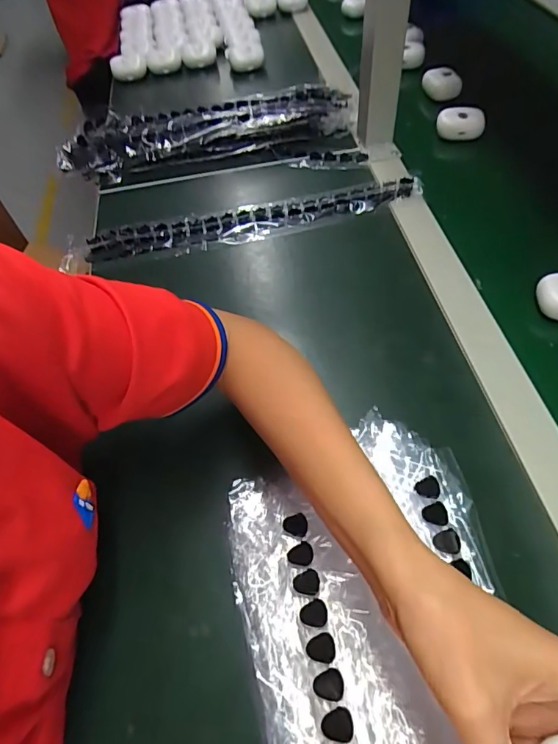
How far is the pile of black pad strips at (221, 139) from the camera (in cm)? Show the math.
Opposite edges: (57, 159), (349, 95)
Real size ~ 40.3 cm
Size in pixels = sqrt((349 - 57)**2 + (159 - 95)**2) = 299 px
Focal length ~ 470 px
Depth = focal length * real size / size in pixels = 470 * 40.3 / 299 = 63.3 cm
